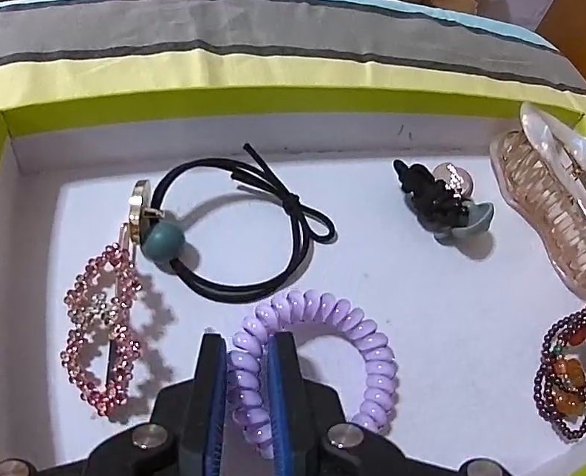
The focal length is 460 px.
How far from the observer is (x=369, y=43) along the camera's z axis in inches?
9.36

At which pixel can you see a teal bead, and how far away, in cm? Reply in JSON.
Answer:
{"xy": [162, 242], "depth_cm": 13.1}

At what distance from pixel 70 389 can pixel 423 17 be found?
29.3 centimetres

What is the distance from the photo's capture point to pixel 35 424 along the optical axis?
0.103 m

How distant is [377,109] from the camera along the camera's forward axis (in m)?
0.171

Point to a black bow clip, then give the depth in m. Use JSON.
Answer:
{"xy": [440, 199], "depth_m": 0.163}

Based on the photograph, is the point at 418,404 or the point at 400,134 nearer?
the point at 418,404

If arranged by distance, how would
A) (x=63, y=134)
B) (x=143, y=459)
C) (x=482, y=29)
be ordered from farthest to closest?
(x=482, y=29) → (x=63, y=134) → (x=143, y=459)

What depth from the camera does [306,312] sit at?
137mm

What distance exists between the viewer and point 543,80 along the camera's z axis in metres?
0.280

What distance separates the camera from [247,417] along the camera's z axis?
0.380 feet

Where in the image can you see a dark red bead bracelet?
(565, 387)

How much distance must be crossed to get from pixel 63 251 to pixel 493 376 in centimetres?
15.4

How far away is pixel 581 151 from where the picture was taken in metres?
0.180

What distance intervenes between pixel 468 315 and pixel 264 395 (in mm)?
83

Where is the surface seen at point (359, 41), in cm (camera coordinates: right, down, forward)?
(3.9, -11.0, 23.6)

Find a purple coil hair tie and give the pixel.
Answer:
(369,358)

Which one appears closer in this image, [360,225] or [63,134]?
[63,134]

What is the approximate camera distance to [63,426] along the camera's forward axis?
4.18 inches

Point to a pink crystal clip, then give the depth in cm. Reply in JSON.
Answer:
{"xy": [106, 335], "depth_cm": 12.1}

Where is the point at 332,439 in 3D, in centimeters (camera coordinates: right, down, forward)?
(0.8, 3.8, 8.0)

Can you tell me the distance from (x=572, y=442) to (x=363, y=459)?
0.412 feet
